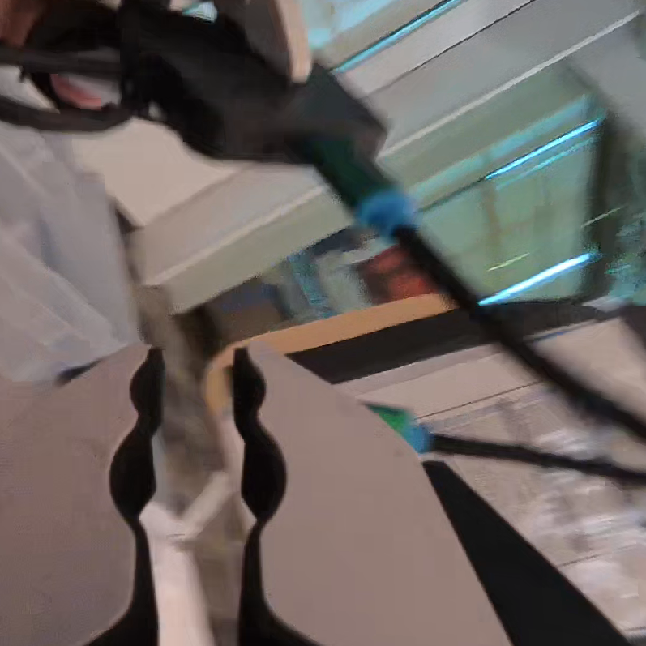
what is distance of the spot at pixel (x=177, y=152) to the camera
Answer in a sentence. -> The camera sees the spot at pixel (x=177, y=152) at a depth of 3509 mm.
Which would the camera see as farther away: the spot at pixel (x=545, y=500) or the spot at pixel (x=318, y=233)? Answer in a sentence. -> Given the spot at pixel (x=545, y=500) and the spot at pixel (x=318, y=233), the farther one from the lens is the spot at pixel (x=318, y=233).
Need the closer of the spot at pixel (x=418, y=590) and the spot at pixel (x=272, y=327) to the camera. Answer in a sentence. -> Checking the spot at pixel (x=418, y=590) against the spot at pixel (x=272, y=327), the one with less depth is the spot at pixel (x=418, y=590).
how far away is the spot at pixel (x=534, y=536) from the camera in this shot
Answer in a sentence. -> The spot at pixel (x=534, y=536) has a depth from the camera of 451 mm.
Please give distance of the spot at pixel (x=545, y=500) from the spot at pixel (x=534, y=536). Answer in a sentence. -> The segment joining the spot at pixel (x=545, y=500) and the spot at pixel (x=534, y=536) has a length of 27 mm.
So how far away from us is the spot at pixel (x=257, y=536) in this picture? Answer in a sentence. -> Along the camera's viewing axis, the spot at pixel (x=257, y=536) is 80 mm out.
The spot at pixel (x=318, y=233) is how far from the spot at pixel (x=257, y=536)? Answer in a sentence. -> The 3D distance between the spot at pixel (x=257, y=536) and the spot at pixel (x=318, y=233) comes to 3830 mm.
